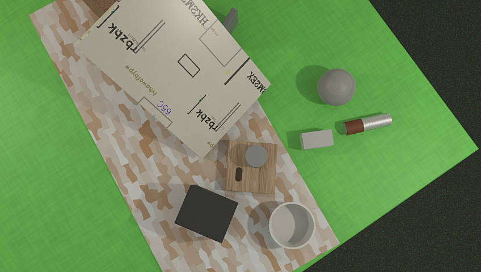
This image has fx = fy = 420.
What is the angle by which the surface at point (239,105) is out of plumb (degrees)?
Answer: 51
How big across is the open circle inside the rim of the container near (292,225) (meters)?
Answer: 0.062
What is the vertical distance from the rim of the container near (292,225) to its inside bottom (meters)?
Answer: 0.030
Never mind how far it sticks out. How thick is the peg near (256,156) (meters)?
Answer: 0.032
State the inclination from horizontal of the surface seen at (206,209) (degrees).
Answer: 0
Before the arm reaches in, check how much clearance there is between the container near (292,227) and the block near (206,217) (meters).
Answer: 0.050
